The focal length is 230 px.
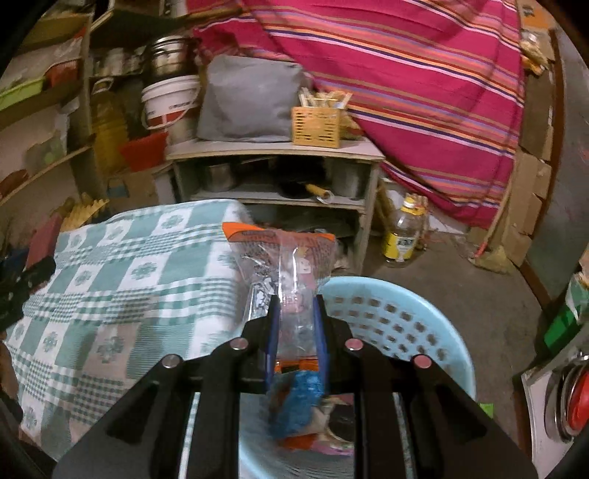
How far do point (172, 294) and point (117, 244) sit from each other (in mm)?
248

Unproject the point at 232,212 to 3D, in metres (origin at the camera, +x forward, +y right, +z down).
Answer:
(0.451, -0.128, -0.061)

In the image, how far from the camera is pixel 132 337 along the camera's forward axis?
0.21 metres

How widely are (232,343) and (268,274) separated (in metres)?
0.06

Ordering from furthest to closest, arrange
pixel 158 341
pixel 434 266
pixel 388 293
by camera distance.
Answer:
1. pixel 434 266
2. pixel 388 293
3. pixel 158 341

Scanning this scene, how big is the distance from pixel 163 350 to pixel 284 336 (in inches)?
7.16

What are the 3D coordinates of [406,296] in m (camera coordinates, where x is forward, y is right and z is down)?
(0.242, 0.133, 0.065)

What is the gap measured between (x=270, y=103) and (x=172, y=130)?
0.50 meters

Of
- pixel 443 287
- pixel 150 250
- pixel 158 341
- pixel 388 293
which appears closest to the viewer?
pixel 158 341

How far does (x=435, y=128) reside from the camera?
2.686 feet

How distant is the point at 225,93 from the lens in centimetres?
67.2

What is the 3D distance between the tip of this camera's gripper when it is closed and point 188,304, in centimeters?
19.1

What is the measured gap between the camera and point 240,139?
0.79m

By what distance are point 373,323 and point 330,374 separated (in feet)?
0.81

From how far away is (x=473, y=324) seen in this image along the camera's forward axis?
27.68 inches

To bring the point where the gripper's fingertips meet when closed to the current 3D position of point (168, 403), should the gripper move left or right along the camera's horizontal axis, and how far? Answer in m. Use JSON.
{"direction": "left", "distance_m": 0.037}

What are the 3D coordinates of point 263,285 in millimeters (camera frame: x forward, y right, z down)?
(127, -18, 25)

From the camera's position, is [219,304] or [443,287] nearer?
[219,304]

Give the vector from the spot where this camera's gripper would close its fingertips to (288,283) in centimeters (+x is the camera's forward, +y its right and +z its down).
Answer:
(-0.6, -0.5, -1.3)

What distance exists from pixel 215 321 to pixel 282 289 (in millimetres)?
153

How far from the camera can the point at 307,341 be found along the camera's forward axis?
11.1cm

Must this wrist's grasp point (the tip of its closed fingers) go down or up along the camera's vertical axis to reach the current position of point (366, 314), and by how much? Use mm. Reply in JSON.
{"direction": "down", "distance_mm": 60}

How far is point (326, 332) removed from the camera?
0.283ft

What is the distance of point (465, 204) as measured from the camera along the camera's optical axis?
1.02 meters

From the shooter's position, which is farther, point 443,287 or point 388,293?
point 443,287

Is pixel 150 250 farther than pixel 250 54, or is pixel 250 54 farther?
pixel 250 54

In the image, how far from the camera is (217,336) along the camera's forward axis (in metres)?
0.22
